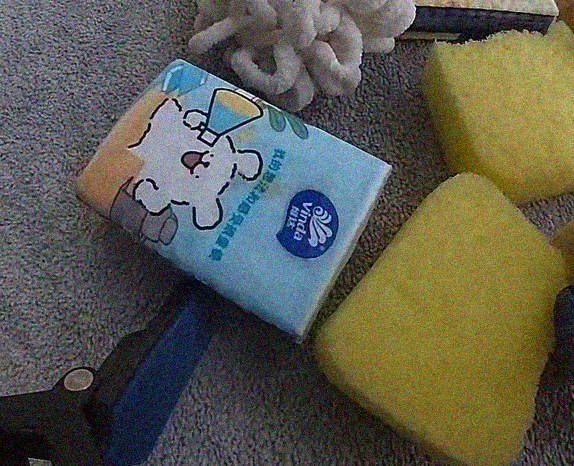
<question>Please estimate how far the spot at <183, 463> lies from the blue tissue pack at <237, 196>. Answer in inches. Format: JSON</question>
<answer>{"value_in": 3.1}</answer>
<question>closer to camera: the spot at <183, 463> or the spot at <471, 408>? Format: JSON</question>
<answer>{"value": "spot at <471, 408>"}</answer>
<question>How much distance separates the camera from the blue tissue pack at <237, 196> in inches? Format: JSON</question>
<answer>{"value_in": 4.3}</answer>
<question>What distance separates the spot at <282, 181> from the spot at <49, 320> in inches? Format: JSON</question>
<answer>{"value_in": 3.6}</answer>
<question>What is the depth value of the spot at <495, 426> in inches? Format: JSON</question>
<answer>{"value_in": 3.5}</answer>
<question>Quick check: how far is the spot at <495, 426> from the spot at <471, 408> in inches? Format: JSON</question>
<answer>{"value_in": 0.3}</answer>
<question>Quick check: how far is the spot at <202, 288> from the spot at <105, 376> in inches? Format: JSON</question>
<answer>{"value_in": 1.6}</answer>
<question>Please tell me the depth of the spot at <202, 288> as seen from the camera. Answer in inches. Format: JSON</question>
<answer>{"value_in": 4.5}</answer>
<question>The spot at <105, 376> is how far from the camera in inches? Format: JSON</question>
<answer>{"value_in": 3.2}</answer>
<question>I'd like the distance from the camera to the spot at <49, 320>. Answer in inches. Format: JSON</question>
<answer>{"value_in": 5.0}</answer>
